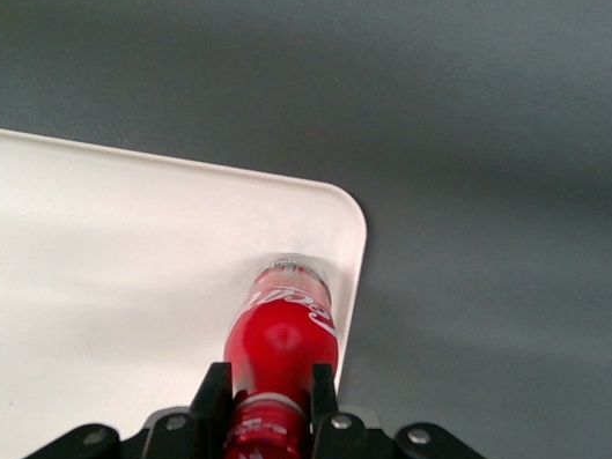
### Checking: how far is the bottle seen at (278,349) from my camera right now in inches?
Approximately 6.5 inches

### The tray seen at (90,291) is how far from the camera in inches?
Approximately 12.7 inches

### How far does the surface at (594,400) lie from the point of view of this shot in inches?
Approximately 13.2 inches

